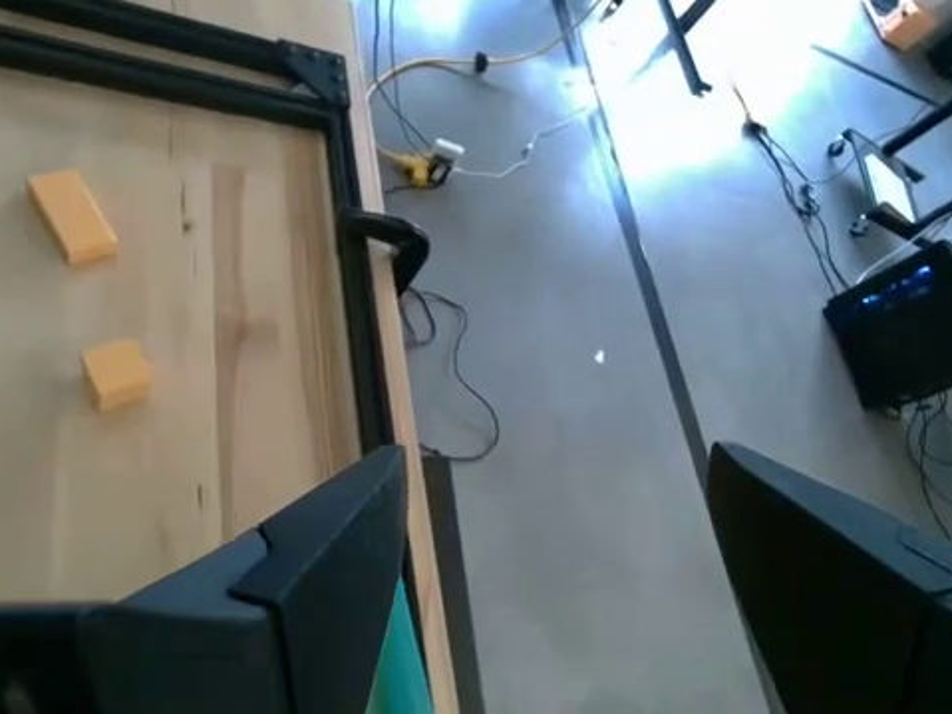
> whats the distance gripper tips -> the orange block at column 58, row 189
Measure in centimeters.
44.8 centimeters
